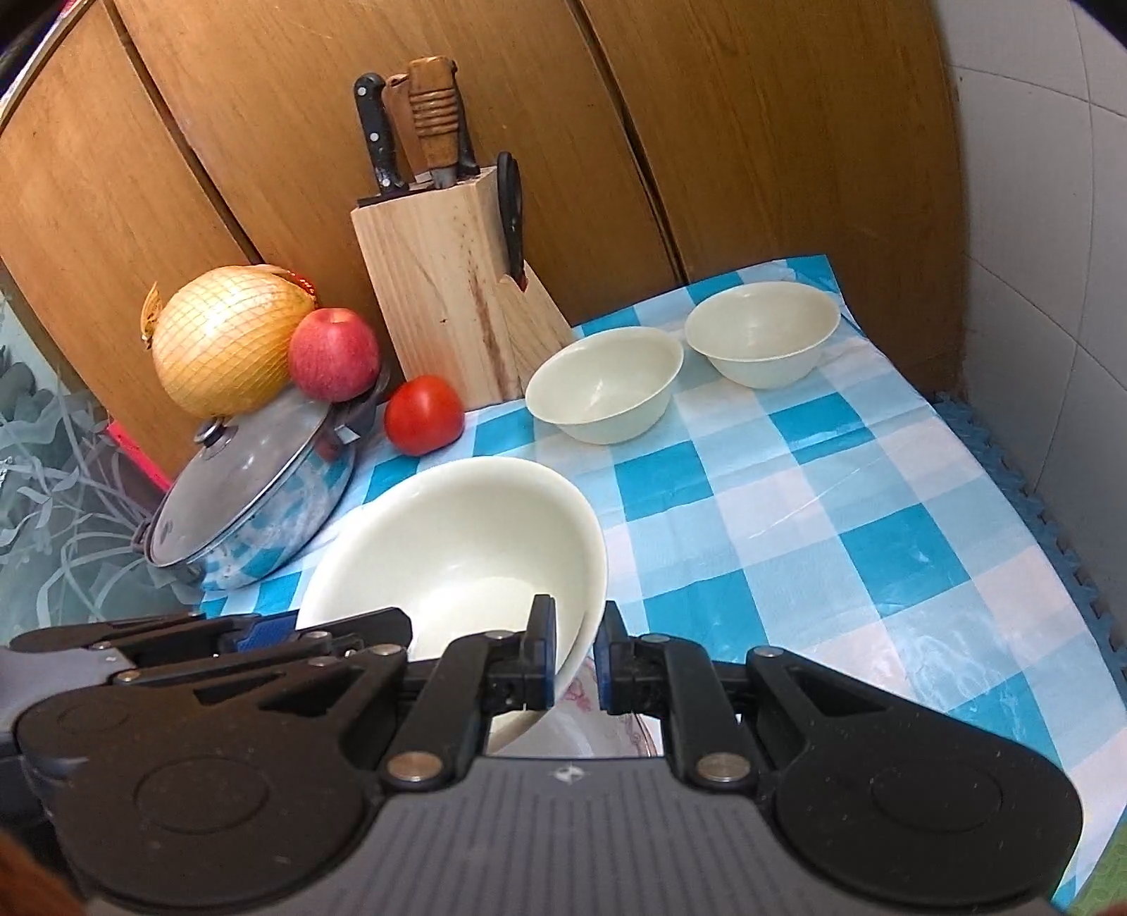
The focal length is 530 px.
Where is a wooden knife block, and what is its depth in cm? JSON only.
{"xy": [459, 319], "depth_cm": 41.8}
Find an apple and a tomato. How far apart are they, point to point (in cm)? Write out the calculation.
Apple: pixel (334, 351), depth ~ 38.4 cm
Tomato: pixel (424, 418), depth ~ 42.6 cm
Gap in the image plane ~ 8.5 cm
Depth gap = 42.6 - 38.4 = 4.2 cm
Total distance = sqrt(gap in the image plane**2 + depth gap**2) = sqrt(8.5**2 + 4.2**2) = 9.5 cm
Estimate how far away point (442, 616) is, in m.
0.189
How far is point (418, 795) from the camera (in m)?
0.050
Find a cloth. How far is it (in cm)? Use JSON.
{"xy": [816, 516], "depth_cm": 26.9}
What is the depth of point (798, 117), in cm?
36.6
